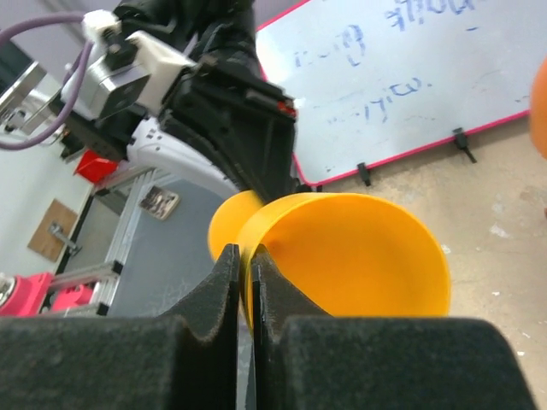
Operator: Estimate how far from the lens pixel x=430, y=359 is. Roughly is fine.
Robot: It's about 3 centimeters away.
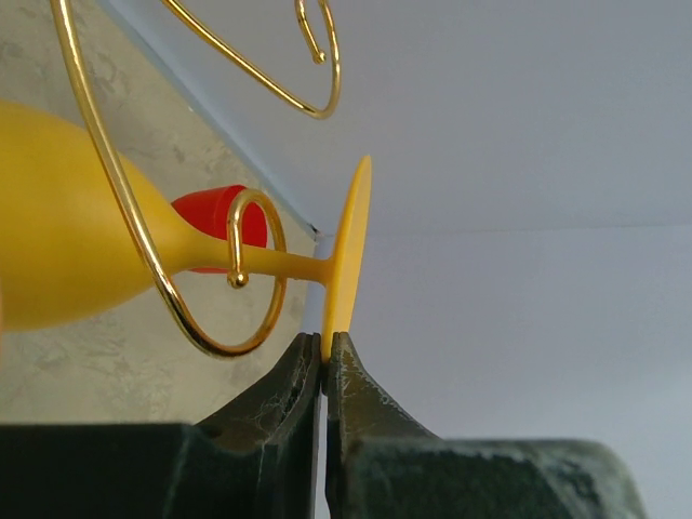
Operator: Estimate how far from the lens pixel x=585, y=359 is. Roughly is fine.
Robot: It's about 74 centimeters away.
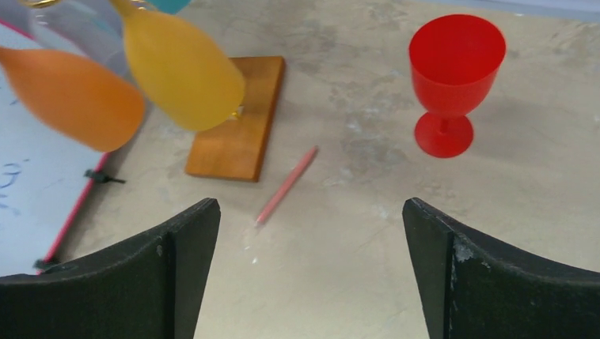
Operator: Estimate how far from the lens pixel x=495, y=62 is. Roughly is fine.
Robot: It's about 30 centimeters away.
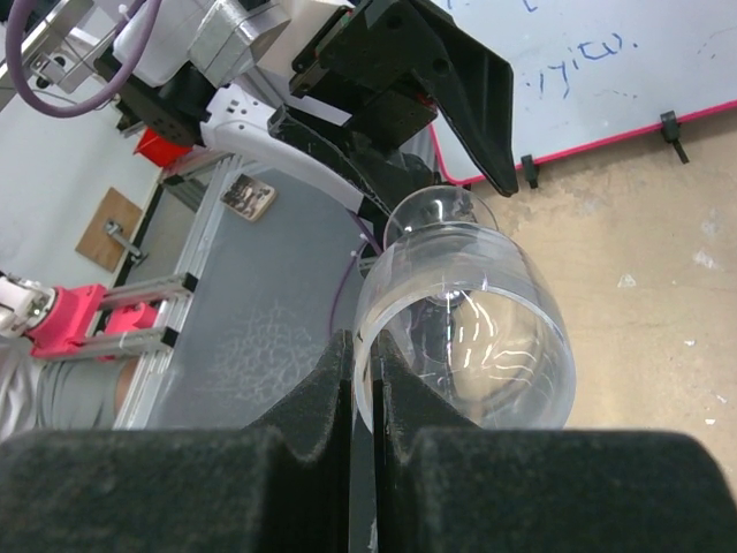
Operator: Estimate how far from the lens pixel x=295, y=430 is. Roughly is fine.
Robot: It's about 7 centimeters away.
